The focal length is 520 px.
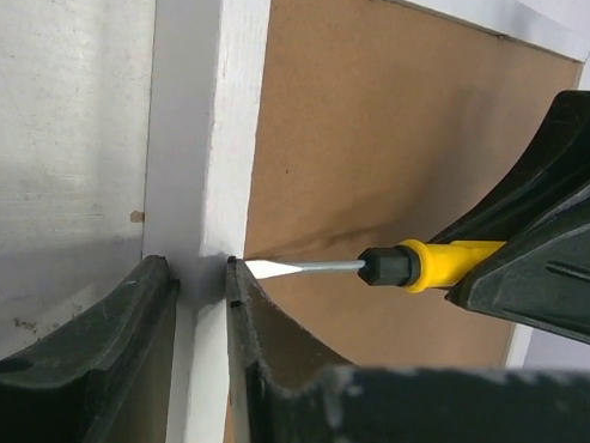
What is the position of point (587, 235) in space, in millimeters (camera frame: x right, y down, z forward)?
(107, 5, 209)

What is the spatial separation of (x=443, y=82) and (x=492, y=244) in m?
0.08

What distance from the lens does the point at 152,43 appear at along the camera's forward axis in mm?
137

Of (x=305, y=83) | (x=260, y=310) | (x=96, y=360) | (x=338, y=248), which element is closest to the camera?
(x=96, y=360)

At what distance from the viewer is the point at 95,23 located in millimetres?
121

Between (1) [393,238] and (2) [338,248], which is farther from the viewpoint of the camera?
(1) [393,238]

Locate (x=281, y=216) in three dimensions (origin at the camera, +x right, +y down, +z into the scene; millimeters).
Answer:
(-5, -2, 178)

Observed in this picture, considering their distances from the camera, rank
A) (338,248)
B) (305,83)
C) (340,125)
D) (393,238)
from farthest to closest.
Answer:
(393,238) > (338,248) > (340,125) > (305,83)

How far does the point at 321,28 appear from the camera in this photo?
6.60 inches

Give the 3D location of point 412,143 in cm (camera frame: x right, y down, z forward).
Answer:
(5.2, -3.6, 24.6)

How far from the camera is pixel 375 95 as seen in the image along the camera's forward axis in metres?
0.21

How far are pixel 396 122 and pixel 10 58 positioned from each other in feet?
0.53

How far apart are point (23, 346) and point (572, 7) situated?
1.698ft

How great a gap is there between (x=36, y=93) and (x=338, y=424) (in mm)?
111

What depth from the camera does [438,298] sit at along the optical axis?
326mm

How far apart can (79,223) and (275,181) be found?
0.07 metres

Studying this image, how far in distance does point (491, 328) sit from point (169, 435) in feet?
1.16

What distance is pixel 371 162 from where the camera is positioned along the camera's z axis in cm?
22.0

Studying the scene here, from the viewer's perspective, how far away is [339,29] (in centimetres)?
17.6

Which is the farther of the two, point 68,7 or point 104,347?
point 68,7

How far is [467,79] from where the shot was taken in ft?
0.91

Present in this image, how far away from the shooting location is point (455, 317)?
1.200ft

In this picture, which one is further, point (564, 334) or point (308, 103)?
point (564, 334)
